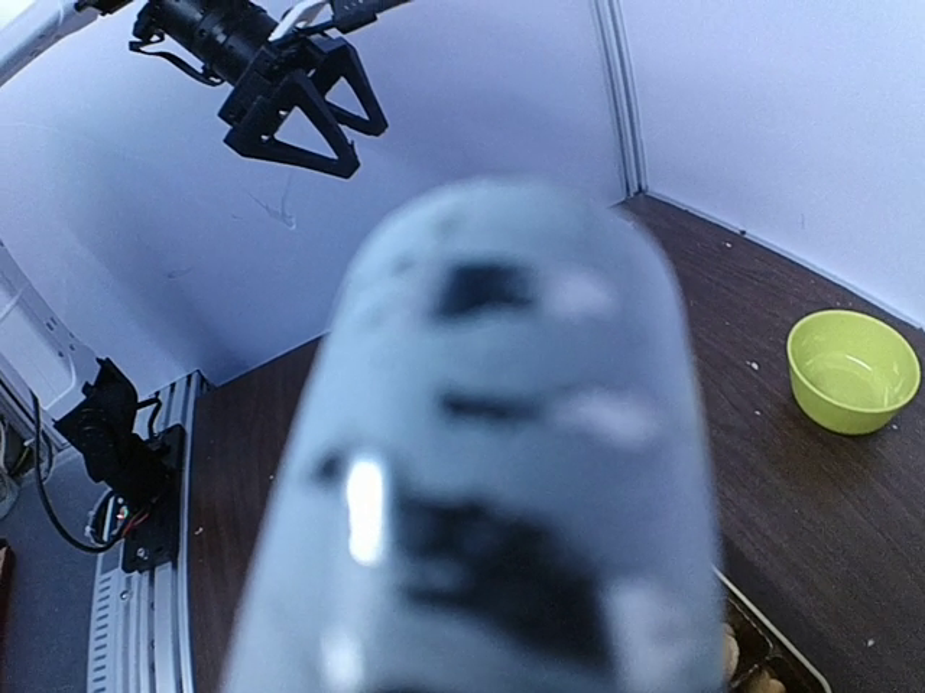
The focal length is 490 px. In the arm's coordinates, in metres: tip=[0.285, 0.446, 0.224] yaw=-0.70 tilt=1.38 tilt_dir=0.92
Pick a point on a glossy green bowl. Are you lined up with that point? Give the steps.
Glossy green bowl: at (856, 374)
Spot straight below the gripper: below the image
Offset right in the image ~ 0.280 m
Offset up in the image ~ 0.202 m
Image right, in the arm's axes = (cos(yaw), sin(yaw)) = (cos(-0.70), sin(-0.70)) = (0.765, -0.644)
Image up, in the arm's axes = (-sin(yaw), cos(yaw)) = (0.644, 0.765)
Move = offset right * image right + offset up * image up = 0.280 * (0.765, -0.644) + 0.202 * (0.644, 0.765) = (0.344, -0.026) m
New position = tip + move = (0.285, 0.446) + (0.344, -0.026) = (0.629, 0.420) m
Length of the move = sqrt(0.344**2 + (-0.026)**2) = 0.345 m
Lined up (within 0.02 m)? 0.345 >= 0.02, so no
